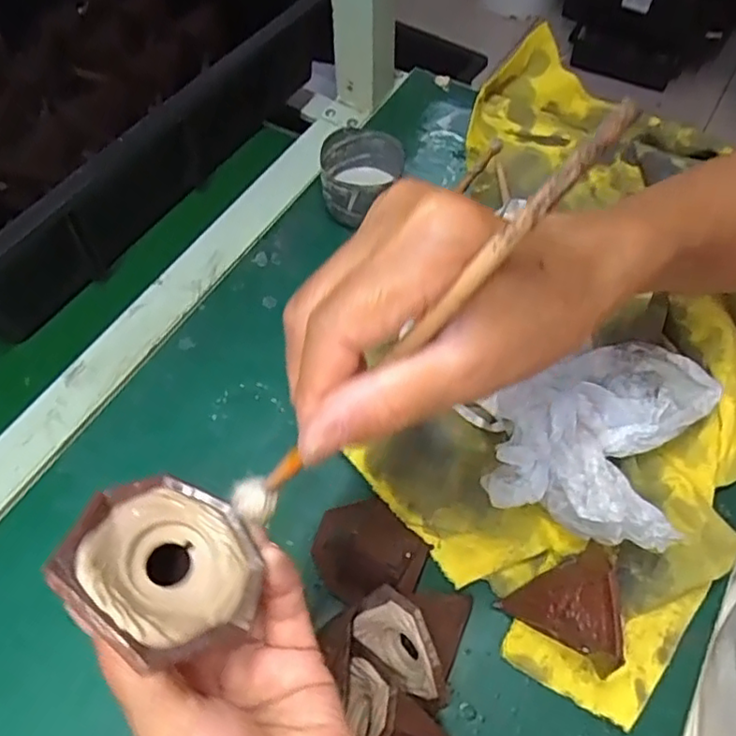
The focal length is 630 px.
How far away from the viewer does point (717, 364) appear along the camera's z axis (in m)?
0.401

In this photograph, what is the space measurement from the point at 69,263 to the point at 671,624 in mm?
467

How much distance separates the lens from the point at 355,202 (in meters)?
0.487

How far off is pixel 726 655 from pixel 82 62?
0.726 metres

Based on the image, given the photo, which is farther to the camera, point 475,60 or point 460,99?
point 475,60

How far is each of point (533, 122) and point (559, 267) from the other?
451 millimetres

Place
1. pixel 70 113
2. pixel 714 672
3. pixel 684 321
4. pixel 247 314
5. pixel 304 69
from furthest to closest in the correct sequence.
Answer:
pixel 304 69
pixel 70 113
pixel 247 314
pixel 684 321
pixel 714 672

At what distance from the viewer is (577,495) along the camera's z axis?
1.100 feet

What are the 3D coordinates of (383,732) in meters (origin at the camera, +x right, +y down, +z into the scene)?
(0.007, 0.166, 0.287)

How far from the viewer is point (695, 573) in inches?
13.60

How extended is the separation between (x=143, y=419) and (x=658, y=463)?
13.01 inches

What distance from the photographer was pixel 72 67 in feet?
2.013

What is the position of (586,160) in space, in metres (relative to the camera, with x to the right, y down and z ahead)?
(0.055, -0.052, 0.158)

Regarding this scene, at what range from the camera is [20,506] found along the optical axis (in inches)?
15.52

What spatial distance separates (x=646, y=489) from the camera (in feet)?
1.186

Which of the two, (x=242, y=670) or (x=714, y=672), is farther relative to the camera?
(x=714, y=672)

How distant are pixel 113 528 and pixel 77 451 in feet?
0.773

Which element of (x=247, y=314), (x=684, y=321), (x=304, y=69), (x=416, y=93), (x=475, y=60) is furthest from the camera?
(x=475, y=60)

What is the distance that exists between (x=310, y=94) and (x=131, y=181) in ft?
0.972

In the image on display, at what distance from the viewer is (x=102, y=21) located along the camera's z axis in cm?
64.1

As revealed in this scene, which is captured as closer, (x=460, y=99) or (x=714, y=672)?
(x=714, y=672)

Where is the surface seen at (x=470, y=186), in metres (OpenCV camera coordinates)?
(0.087, -0.154, 0.537)

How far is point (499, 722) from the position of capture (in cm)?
33.6
